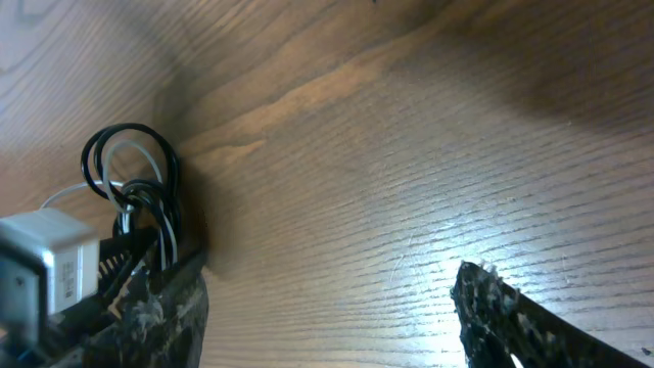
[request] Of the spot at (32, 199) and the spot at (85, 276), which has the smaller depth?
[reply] the spot at (85, 276)
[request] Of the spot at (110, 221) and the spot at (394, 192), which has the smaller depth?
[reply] the spot at (394, 192)
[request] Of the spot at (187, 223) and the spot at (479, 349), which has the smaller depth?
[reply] the spot at (479, 349)
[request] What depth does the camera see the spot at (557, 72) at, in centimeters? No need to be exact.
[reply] 14 cm
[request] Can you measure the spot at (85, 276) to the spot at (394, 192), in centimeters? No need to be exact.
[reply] 17 cm
